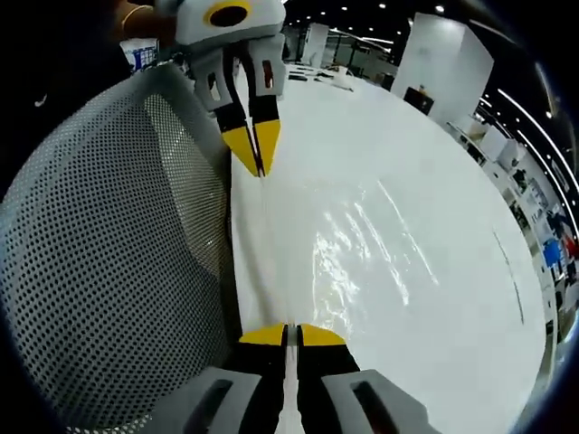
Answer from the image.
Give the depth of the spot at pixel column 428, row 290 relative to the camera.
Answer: 16.8cm
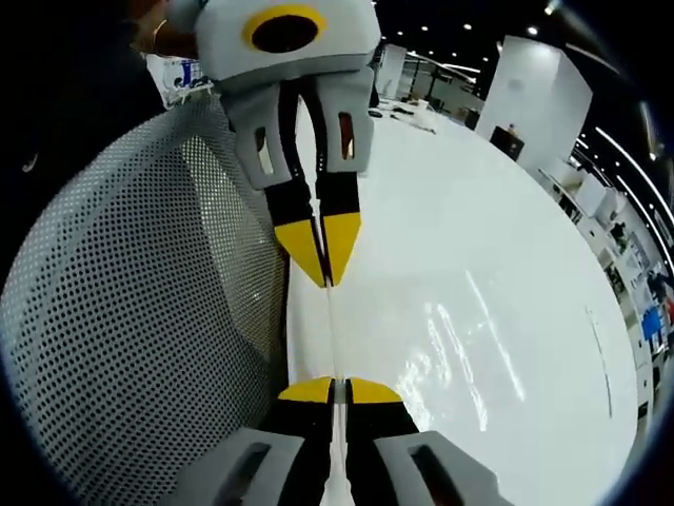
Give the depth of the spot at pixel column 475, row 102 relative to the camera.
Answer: 303.9cm
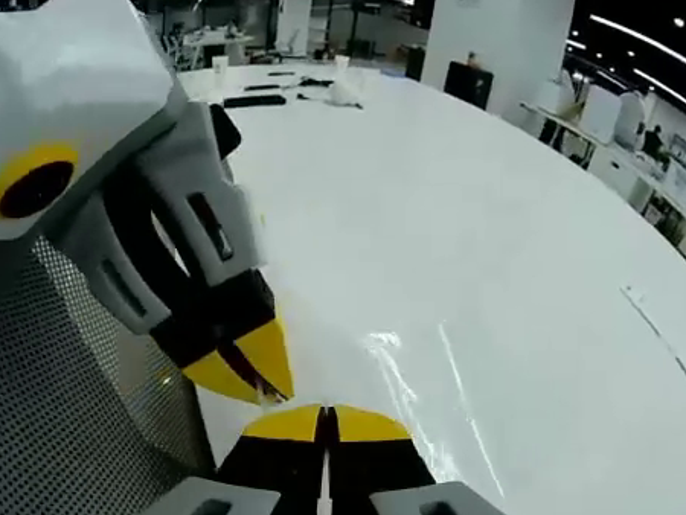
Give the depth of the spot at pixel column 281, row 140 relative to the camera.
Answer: 56.6cm
